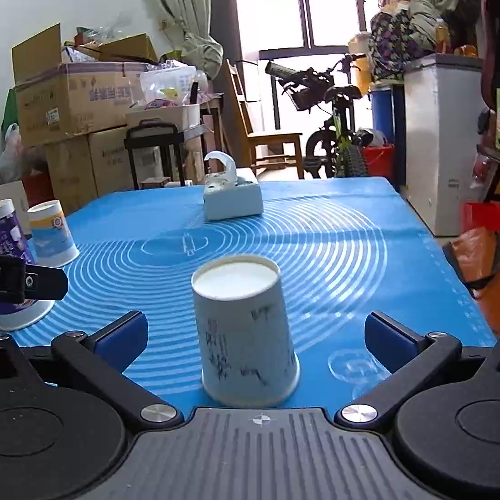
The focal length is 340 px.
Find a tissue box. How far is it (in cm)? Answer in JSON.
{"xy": [238, 200], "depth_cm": 51.5}
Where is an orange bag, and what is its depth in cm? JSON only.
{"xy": [486, 264], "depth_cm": 57.9}
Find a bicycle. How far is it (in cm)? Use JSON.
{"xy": [309, 87], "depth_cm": 148.4}
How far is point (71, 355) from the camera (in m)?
0.074
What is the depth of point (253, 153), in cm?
215.6
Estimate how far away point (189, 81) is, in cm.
99.9
